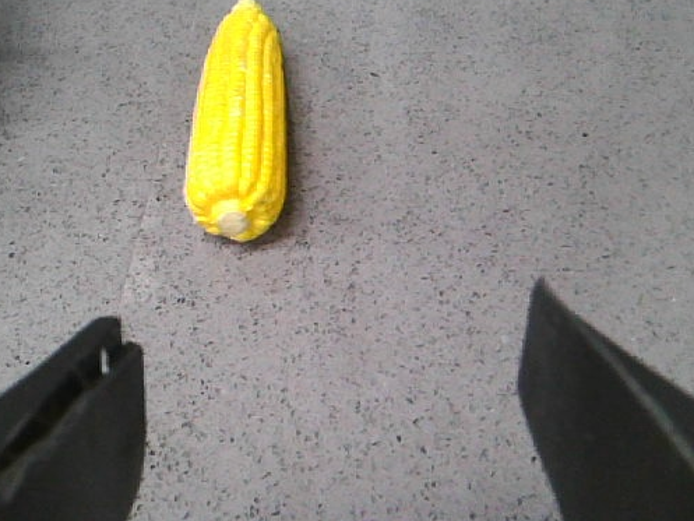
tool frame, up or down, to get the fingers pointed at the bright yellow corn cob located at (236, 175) down
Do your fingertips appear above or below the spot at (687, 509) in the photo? above
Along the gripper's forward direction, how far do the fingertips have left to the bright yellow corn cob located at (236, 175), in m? 0.20
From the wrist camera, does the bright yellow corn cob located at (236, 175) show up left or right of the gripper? left
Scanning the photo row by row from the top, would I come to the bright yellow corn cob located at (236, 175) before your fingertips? yes
